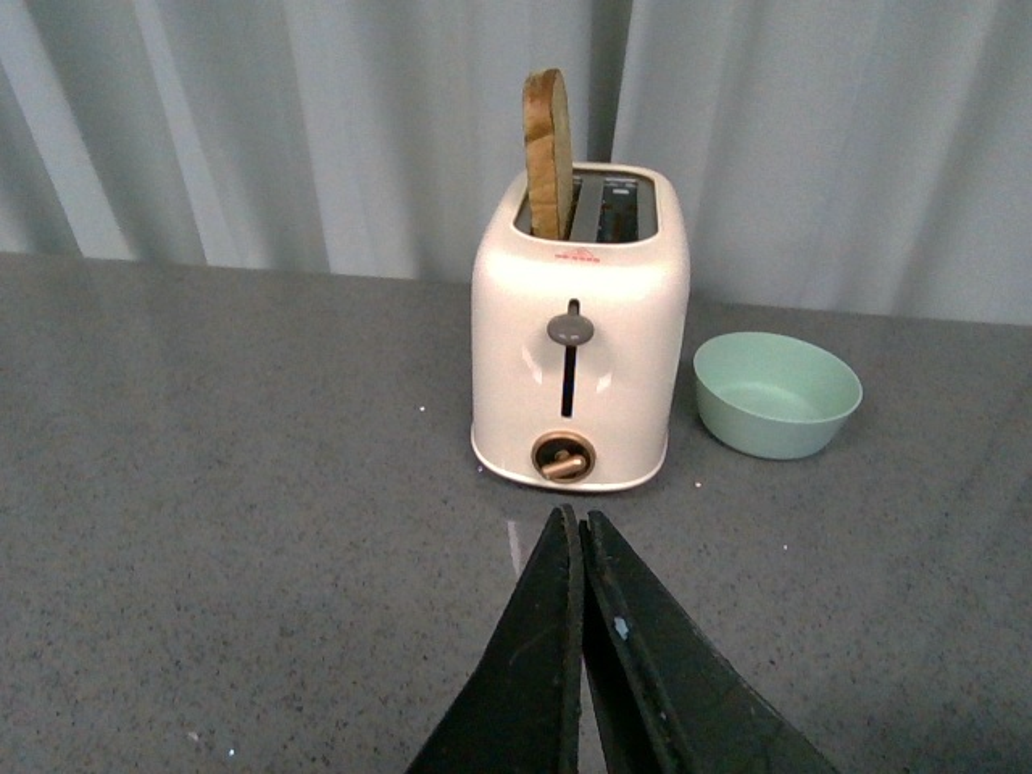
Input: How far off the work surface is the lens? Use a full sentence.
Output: The camera is 29.1 centimeters above the work surface.
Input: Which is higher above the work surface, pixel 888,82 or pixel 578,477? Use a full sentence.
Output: The one that's higher is pixel 888,82.
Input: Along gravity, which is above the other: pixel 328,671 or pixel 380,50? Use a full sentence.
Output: The one that's higher is pixel 380,50.
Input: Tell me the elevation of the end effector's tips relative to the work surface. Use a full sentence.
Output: To bring its tips level with the work surface, the hand must descend 21.7 centimeters.
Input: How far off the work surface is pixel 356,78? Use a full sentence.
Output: Pixel 356,78 is 21.1 centimeters above the work surface.
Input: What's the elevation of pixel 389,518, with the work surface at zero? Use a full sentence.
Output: Pixel 389,518 is 0.0 centimeters above the work surface.
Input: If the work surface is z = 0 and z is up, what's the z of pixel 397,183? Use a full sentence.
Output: Pixel 397,183 is 11.4 centimeters above the work surface.
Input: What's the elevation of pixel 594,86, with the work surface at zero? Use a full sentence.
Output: Measured up from the work surface, pixel 594,86 is at 20.9 centimeters.
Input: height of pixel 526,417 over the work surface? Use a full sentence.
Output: Pixel 526,417 is 6.7 centimeters above the work surface.
